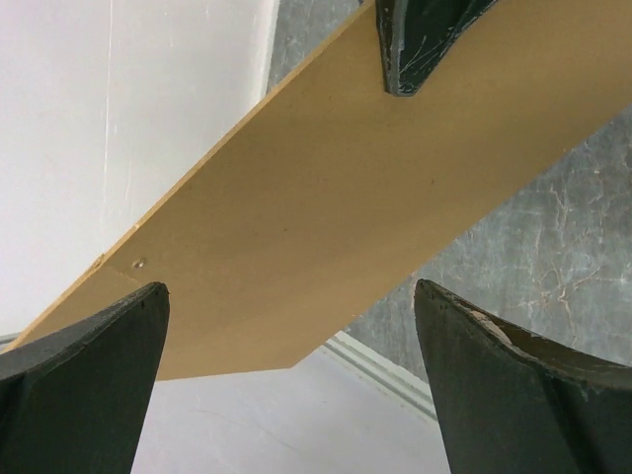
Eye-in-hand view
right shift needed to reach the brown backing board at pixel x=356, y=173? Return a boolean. True
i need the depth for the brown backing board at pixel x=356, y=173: About 19.4 centimetres.
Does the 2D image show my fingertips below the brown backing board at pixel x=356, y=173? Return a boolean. True.
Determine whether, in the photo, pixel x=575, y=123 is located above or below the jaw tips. Above.
